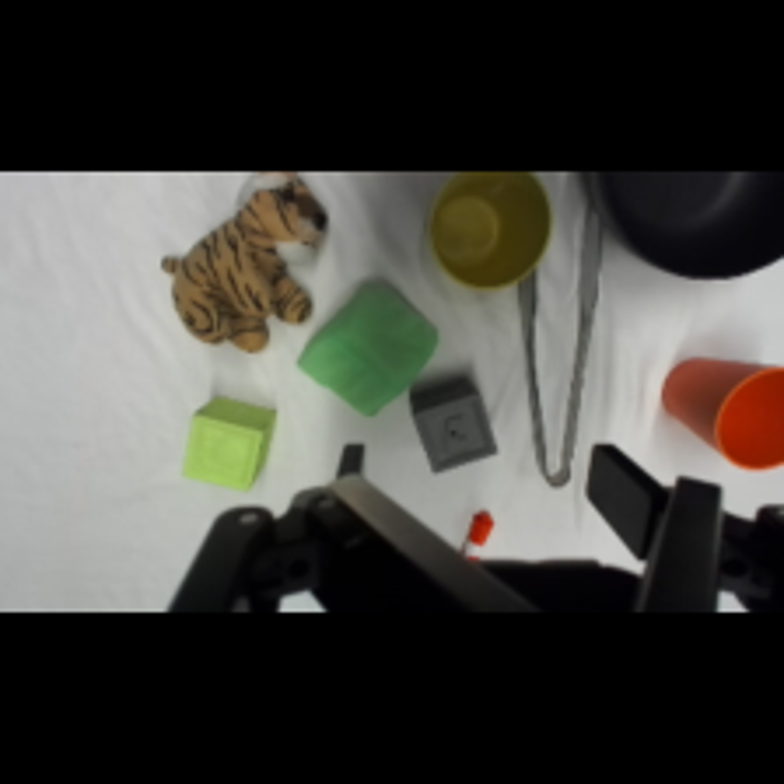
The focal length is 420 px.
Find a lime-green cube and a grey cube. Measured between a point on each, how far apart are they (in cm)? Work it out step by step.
Lime-green cube: at (229, 442), depth ≈ 33.7 cm
Grey cube: at (453, 421), depth ≈ 33.7 cm
Offset in the image plane ≈ 17.9 cm
Depth offset = 33.7 − 33.7 = 0.0 cm
Total distance = √(offset in the image plane² + depth offset²) = √(17.9² + 0.0²) = 17.9 cm
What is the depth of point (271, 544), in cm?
10.0
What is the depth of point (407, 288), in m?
0.356
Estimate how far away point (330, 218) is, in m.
0.339
